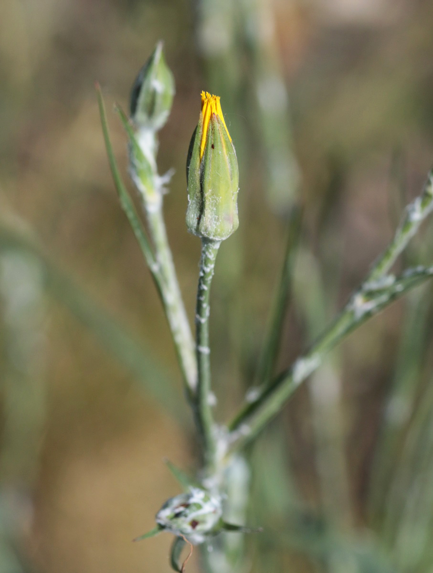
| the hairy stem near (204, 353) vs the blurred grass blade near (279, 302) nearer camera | The hairy stem. |
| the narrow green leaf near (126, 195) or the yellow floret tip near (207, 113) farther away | The narrow green leaf. |
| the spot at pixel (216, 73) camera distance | 16.6 cm. |
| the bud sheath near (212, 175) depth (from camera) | 8.7 cm. |
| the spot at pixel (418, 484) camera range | 16.7 cm. |
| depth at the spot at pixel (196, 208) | 9.1 cm. |
